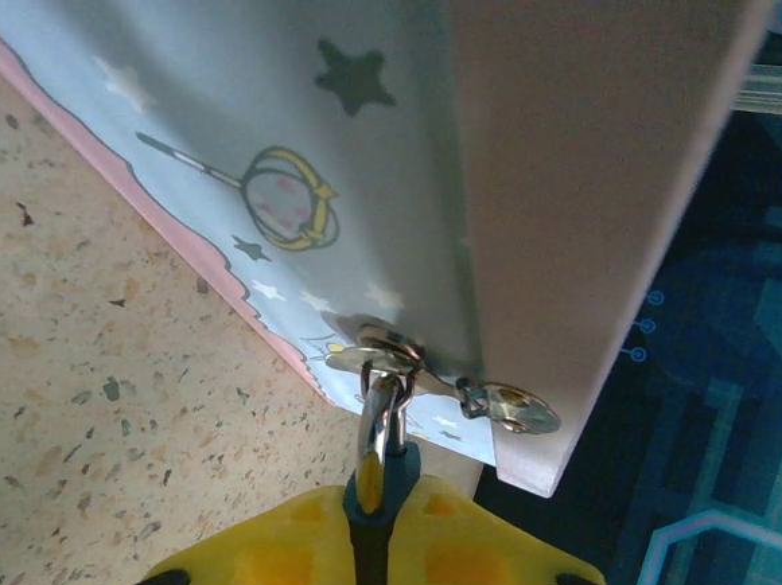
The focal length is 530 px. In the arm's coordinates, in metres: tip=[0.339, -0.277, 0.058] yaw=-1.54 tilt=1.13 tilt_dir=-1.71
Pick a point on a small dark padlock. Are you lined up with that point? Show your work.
Small dark padlock: pixel (366, 491)
Going straight down, the gripper lands at: (173, 428)
Error right in the image: about -0.005 m, ignoring height (the point only appears right of the landing spot because of the viewpoint)
Error up in the image: about 0.012 m, ignoring height (the point only appears below the landing spot because of the viewpoint)
Image right, in the arm's axes = (cos(yaw), sin(yaw)) = (cos(-1.54), sin(-1.54)) = (0.031, -1.000)
Image up, in the arm's axes = (-sin(yaw), cos(yaw)) = (1.000, 0.031)
Move = error right * image right + error up * image up = -0.005 * (0.031, -1.000) + 0.012 * (1.000, 0.031) = (0.012, 0.005) m
Target = tip + move = (0.339, -0.277) + (0.012, 0.005) = (0.351, -0.272) m
Distance to move = sqrt(0.012^2 + 0.005^2) = 0.013 m
Lined up (within 0.02 m)? 0.013 < 0.02, so yes
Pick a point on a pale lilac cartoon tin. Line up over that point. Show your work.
Pale lilac cartoon tin: pixel (337, 108)
Going straight down, the gripper lands at: (173, 428)
Error right in the image: about -0.004 m
Error up in the image: about 0.069 m
Image right, in the arm's axes = (cos(yaw), sin(yaw)) = (cos(-1.54), sin(-1.54)) = (0.031, -1.000)
Image up, in the arm's axes = (-sin(yaw), cos(yaw)) = (1.000, 0.031)
Move = error right * image right + error up * image up = -0.004 * (0.031, -1.000) + 0.069 * (1.000, 0.031) = (0.069, 0.006) m
Target = tip + move = (0.339, -0.277) + (0.069, 0.006) = (0.408, -0.271) m
Distance to move = sqrt(0.069^2 + 0.006^2) = 0.069 m
Already lined up (within 0.02 m)? 0.069 >= 0.02, so no
